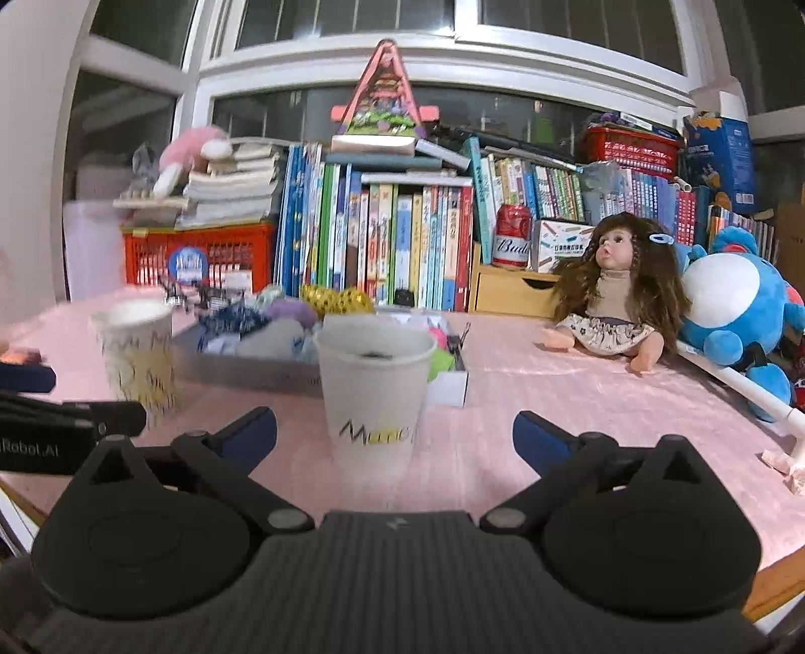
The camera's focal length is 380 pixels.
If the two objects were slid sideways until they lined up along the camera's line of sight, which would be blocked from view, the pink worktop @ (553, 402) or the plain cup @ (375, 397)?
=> the pink worktop
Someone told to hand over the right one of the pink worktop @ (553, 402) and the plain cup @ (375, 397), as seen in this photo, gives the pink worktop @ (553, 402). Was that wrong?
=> no
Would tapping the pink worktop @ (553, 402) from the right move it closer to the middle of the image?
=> yes
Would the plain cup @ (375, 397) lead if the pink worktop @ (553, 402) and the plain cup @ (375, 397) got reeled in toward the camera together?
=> yes
